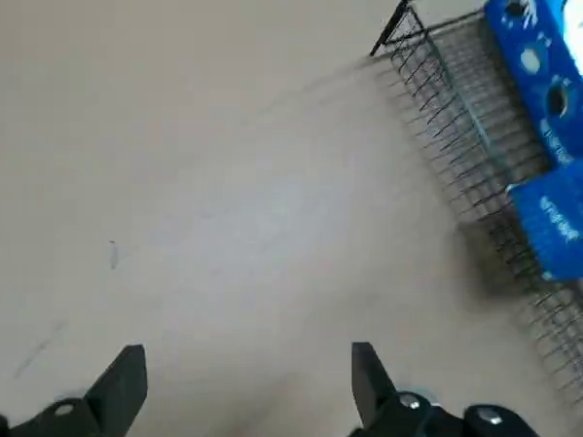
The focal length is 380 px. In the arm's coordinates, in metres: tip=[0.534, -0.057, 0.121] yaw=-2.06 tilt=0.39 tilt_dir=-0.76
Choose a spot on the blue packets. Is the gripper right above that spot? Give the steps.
Blue packets: at (543, 79)
Spot straight below the gripper: (244, 335)
Gap right in the image ≈ 0.239 m
Gap up in the image ≈ 0.198 m
Image right, in the arm's axes = (cos(yaw), sin(yaw)) = (cos(-2.06), sin(-2.06)) = (-0.470, -0.883)
Image up, in the arm's axes = (-sin(yaw), cos(yaw)) = (0.883, -0.470)
Move = gap right * image right + gap up * image up = 0.239 * (-0.470, -0.883) + 0.198 * (0.883, -0.470) = (0.063, -0.304) m
New position = tip + move = (0.534, -0.057) + (0.063, -0.304) = (0.597, -0.361) m
Length of the move = sqrt(0.063^2 + (-0.304)^2) = 0.310 m
Lined up (within 0.02 m)? 0.310 >= 0.02, so no
